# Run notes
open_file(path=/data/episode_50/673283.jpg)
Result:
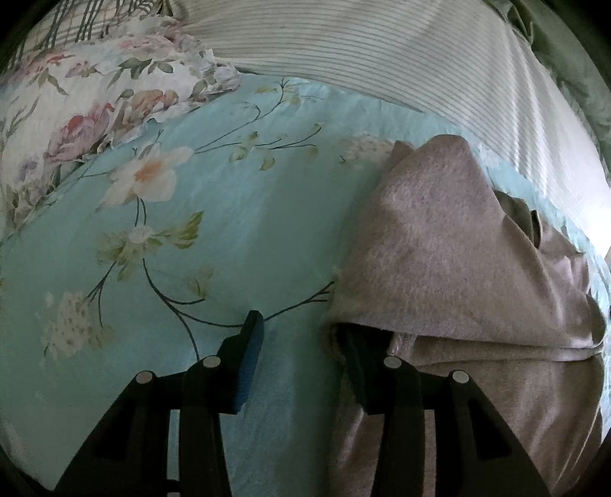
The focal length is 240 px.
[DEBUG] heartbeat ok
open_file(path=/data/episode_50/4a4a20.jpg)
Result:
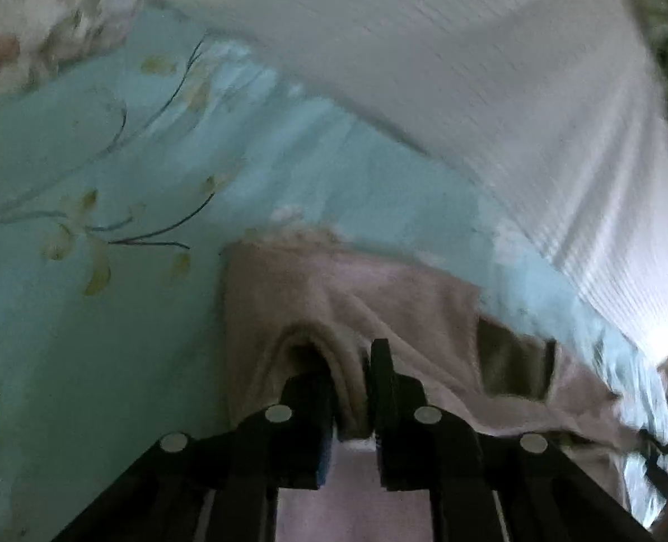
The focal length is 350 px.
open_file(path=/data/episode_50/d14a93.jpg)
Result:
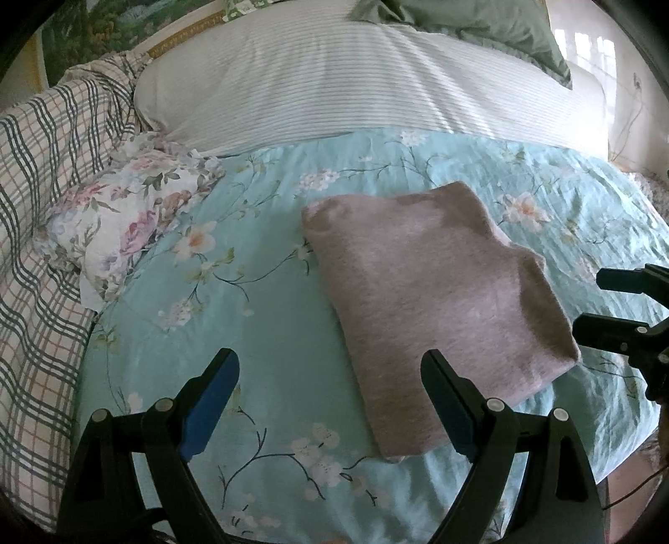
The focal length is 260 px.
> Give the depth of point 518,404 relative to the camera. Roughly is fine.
It's roughly 169 millimeters from the lens.
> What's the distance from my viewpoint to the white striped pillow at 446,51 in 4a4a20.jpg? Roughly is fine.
Roughly 239 millimeters.
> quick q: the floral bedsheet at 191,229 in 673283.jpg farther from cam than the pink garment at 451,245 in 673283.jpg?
yes
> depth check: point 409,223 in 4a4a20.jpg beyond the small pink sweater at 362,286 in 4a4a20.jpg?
yes
